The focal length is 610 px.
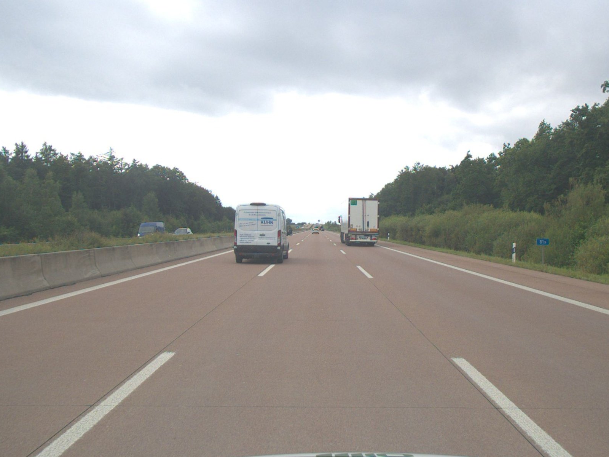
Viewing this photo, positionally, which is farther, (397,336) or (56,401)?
(397,336)

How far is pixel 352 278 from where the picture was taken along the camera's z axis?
61.2ft

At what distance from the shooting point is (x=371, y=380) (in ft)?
20.2

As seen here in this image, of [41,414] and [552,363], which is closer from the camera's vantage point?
[41,414]

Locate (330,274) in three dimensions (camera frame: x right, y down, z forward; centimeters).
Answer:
(83, 141, 1986)

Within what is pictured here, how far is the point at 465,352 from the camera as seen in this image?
24.8 feet

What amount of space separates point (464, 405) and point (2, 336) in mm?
6479

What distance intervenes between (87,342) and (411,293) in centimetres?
828

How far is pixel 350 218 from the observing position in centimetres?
5028

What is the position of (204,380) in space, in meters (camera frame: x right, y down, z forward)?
(-1.00, 1.45, 6.25)

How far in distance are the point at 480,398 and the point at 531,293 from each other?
983cm

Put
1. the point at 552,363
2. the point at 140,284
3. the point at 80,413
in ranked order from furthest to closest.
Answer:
the point at 140,284, the point at 552,363, the point at 80,413

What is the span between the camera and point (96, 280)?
1733cm

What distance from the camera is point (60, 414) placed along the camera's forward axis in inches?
201

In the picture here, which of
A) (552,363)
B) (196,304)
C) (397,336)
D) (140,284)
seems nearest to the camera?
(552,363)

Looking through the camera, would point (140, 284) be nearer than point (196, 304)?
No

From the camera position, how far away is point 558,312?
438 inches

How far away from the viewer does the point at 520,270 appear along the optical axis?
74.7 feet

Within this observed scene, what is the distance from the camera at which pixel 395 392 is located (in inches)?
226

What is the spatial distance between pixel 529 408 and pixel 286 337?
3.92 m

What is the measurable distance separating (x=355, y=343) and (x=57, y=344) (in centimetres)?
387

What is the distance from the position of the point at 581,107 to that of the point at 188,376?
61.9 m

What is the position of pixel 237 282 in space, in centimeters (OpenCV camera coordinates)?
(-185, 141, 1708)
